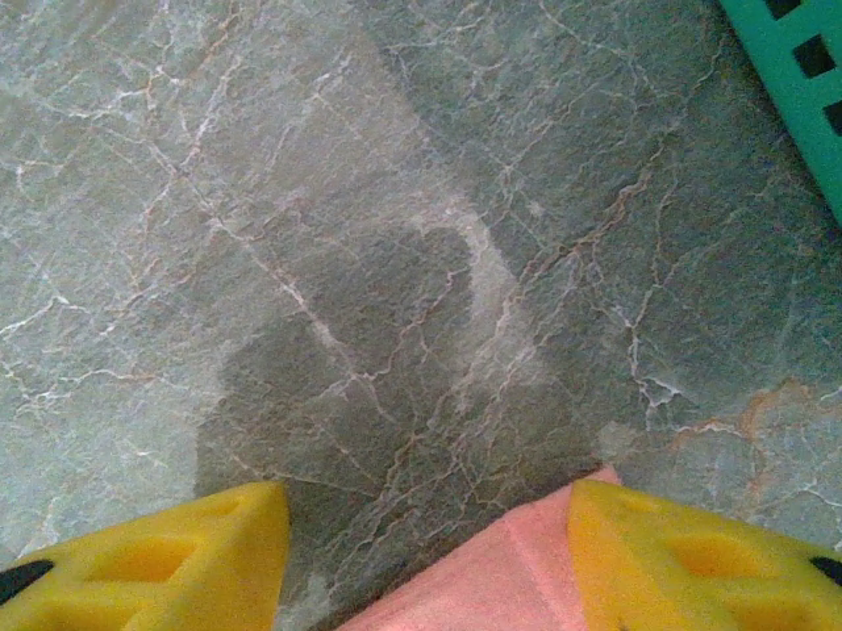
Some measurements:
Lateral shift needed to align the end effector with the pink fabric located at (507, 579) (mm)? 15 mm right
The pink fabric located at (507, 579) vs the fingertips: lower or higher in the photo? lower
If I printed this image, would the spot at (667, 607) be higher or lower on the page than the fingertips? lower
